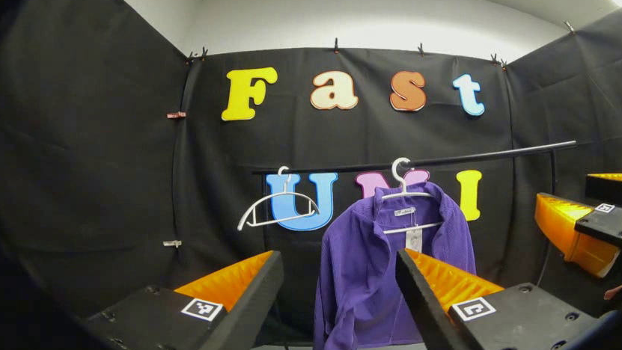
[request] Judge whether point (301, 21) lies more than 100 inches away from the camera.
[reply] nope
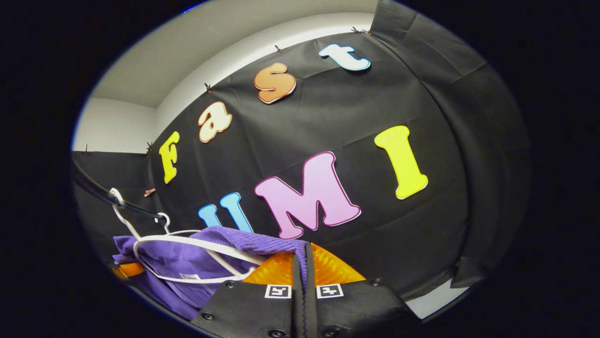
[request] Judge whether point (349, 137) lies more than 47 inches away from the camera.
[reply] nope
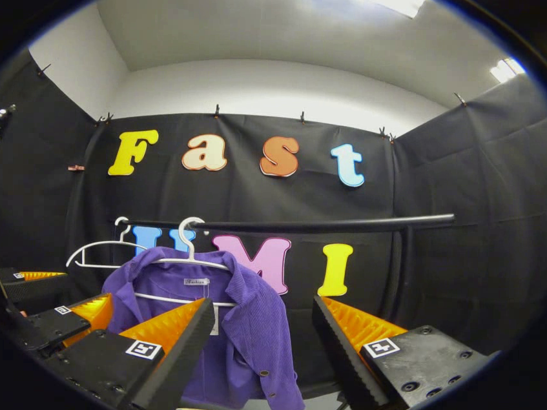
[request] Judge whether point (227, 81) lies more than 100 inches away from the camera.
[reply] nope
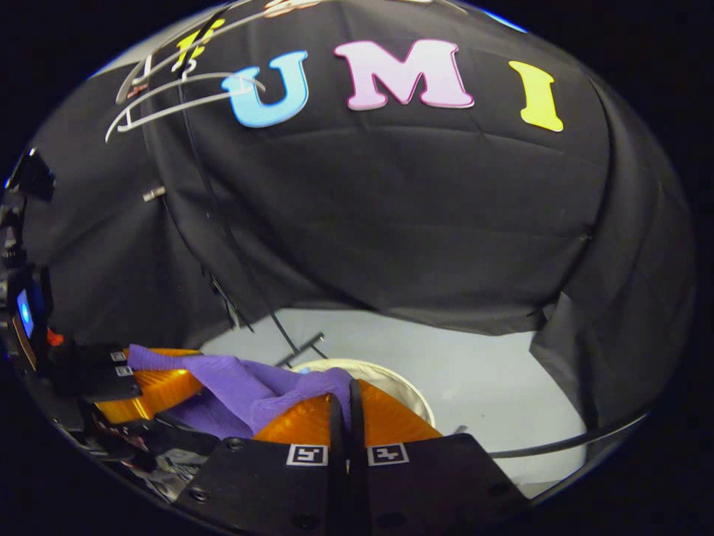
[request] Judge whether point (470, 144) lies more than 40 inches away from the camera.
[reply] nope
